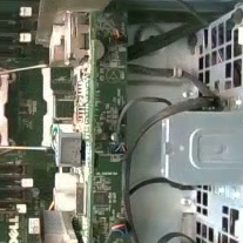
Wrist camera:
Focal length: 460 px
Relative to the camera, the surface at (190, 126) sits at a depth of 32 cm.
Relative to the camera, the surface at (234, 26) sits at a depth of 35 cm.
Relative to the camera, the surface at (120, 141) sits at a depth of 39 cm.
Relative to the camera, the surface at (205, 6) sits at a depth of 40 cm.
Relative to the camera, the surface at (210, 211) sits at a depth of 38 cm.
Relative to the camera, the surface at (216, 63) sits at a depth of 38 cm.
